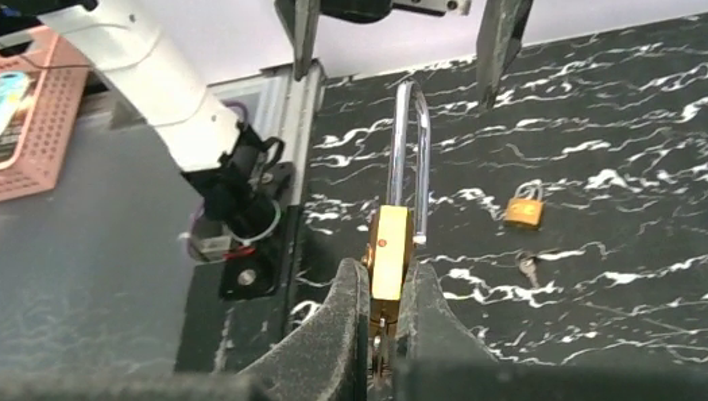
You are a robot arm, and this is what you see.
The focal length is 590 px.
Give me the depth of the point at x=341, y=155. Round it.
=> About 78 centimetres.
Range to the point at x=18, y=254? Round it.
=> Roughly 86 centimetres.
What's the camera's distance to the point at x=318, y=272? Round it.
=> Maybe 67 centimetres.
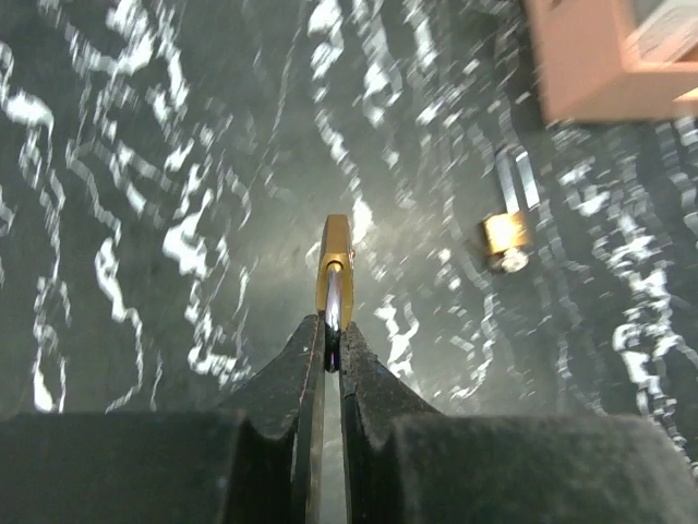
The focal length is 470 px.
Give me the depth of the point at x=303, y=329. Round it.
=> About 13 centimetres.
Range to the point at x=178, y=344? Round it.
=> Roughly 32 centimetres.
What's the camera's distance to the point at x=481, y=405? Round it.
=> Maybe 35 centimetres.
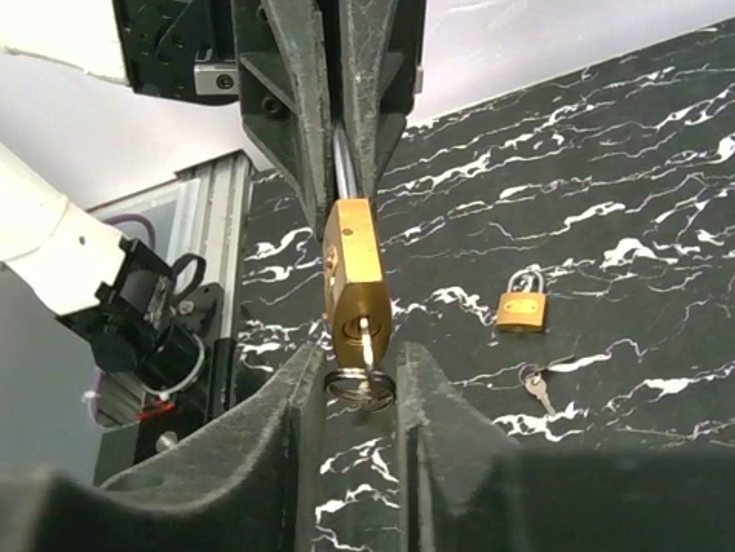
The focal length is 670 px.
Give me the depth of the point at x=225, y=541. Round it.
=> About 7 centimetres.
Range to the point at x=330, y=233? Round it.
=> Roughly 15 centimetres.
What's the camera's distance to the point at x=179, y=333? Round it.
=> Maybe 59 centimetres.
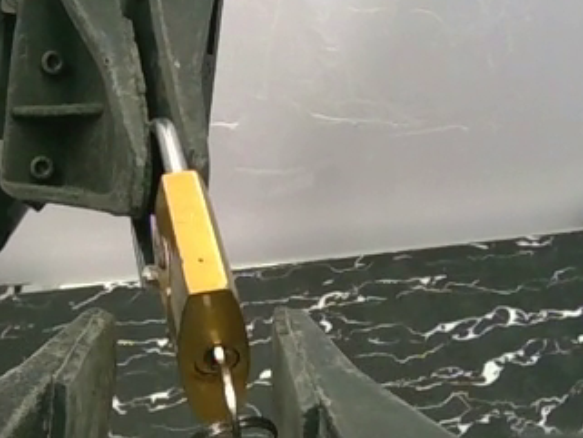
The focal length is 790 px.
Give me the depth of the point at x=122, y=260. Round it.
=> About 81 centimetres.
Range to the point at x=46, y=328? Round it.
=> Roughly 74 centimetres.
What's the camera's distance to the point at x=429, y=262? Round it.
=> Maybe 81 centimetres.
